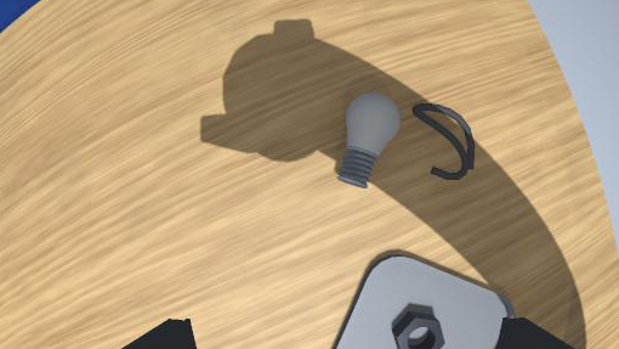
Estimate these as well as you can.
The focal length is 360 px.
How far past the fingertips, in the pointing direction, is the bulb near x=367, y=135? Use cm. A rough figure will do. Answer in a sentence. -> In the gripper's forward direction, the gap from the tips to the bulb near x=367, y=135 measures 19 centimetres.
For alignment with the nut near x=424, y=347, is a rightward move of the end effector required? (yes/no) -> Yes
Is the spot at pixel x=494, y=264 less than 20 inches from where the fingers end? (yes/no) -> Yes
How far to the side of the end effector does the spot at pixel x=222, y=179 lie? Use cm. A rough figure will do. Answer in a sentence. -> The side offset from the fingertips to the spot at pixel x=222, y=179 works out to 10 centimetres left.
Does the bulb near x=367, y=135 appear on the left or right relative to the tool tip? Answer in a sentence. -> Relative to my fingers, the bulb near x=367, y=135 is on my right.
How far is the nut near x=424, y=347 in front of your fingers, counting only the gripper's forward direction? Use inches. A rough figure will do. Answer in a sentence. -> Ignoring sideways offset, the nut near x=424, y=347 is ahead of the fingertips along the approach axis by 7 inches.
